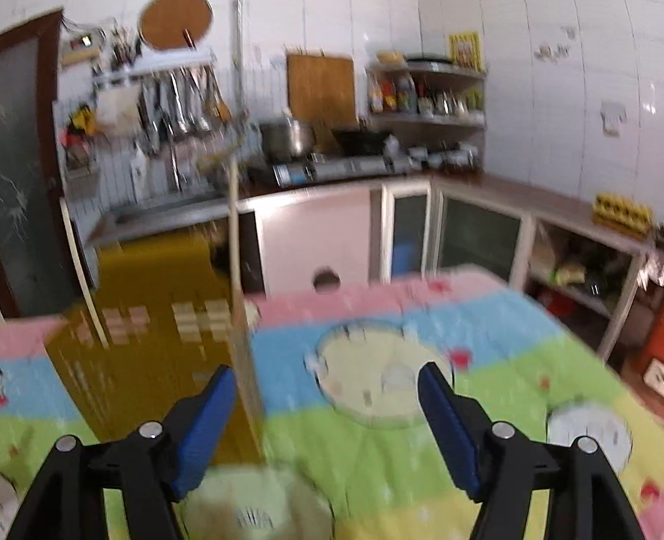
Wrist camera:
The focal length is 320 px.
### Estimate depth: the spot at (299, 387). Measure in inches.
11.9 in

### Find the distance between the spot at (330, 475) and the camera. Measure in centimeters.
21.1 cm

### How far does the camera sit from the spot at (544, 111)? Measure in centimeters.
132.0 cm

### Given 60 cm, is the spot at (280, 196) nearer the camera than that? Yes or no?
no

